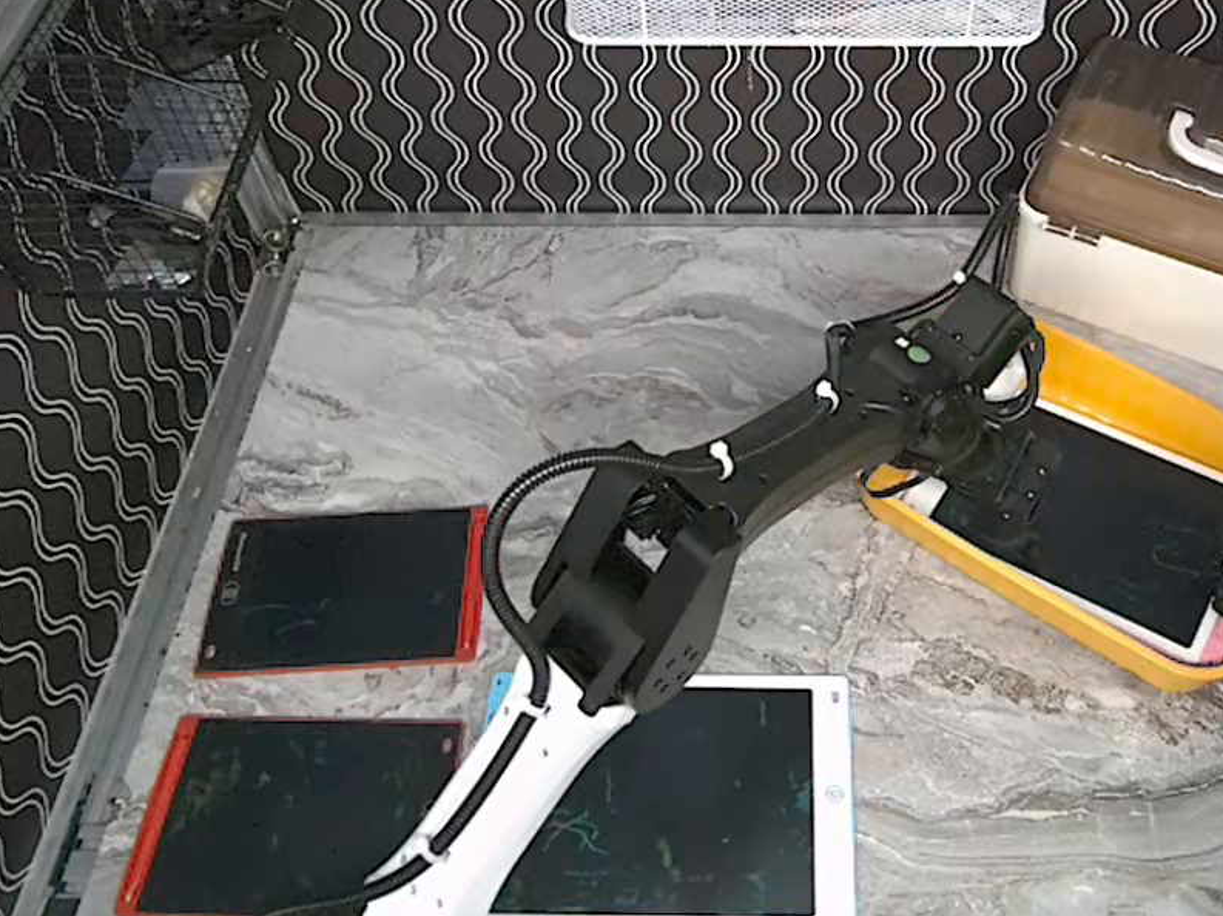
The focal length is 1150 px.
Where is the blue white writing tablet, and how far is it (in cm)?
(731, 807), 85.5 cm
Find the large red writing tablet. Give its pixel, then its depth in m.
(245, 814), 0.852 m
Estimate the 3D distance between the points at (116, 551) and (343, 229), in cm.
40.4
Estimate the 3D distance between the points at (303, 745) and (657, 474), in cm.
45.5
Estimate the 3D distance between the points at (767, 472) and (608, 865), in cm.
36.4
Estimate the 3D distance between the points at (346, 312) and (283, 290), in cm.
8.7
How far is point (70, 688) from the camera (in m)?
0.916
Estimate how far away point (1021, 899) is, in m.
0.812
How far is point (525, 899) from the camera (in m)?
0.809
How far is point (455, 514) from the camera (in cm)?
100.6
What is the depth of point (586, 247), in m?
1.204
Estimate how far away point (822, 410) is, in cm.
70.1
